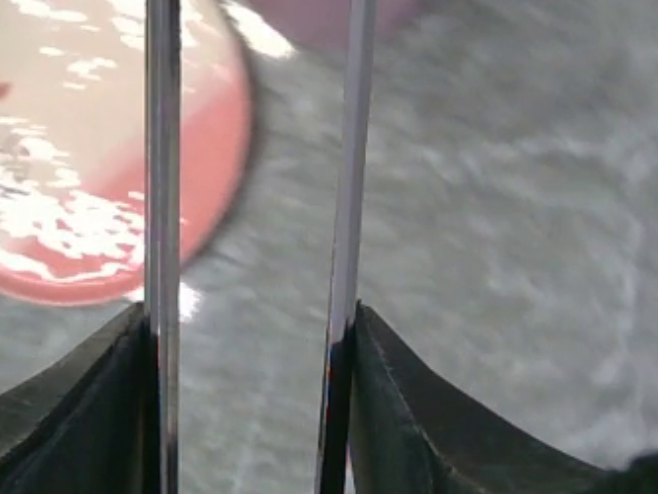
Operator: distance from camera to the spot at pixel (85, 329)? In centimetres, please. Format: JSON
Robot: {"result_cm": 43.3}
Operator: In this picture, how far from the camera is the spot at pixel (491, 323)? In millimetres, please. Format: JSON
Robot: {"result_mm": 406}
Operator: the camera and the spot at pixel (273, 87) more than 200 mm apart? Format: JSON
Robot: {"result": true}
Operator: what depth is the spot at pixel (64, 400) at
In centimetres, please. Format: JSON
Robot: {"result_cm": 9.4}
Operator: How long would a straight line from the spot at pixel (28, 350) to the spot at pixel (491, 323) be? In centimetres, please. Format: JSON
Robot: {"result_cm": 25.9}
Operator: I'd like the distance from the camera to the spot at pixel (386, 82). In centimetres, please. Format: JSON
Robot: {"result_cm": 40.0}
